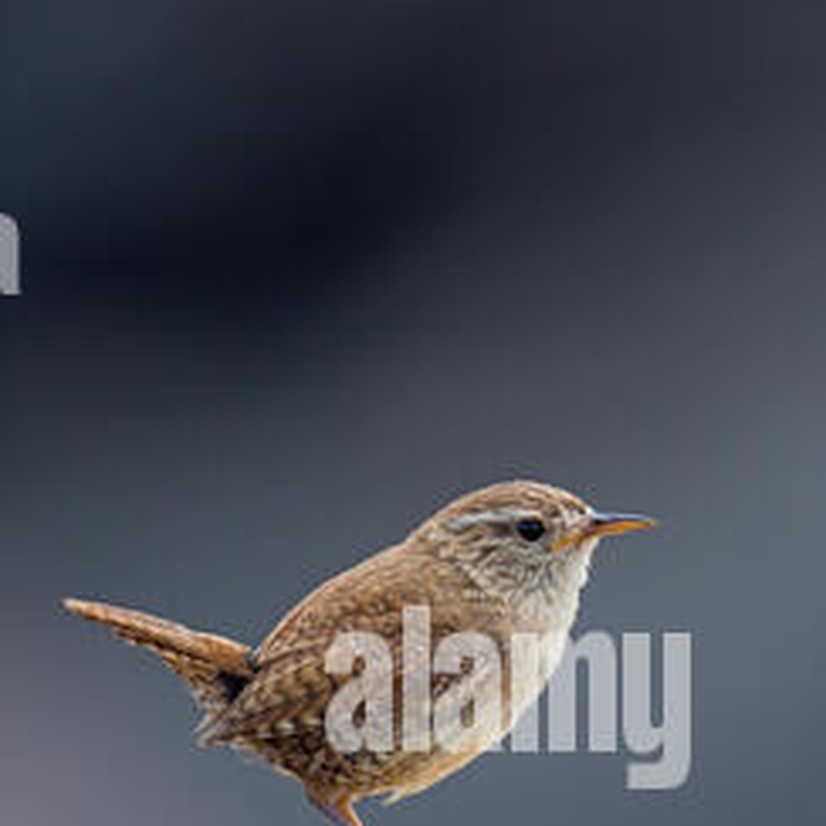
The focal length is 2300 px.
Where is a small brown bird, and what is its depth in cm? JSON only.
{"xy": [330, 644], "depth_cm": 34.5}
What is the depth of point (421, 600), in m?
0.352
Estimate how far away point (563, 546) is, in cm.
35.8
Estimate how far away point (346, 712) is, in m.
0.342
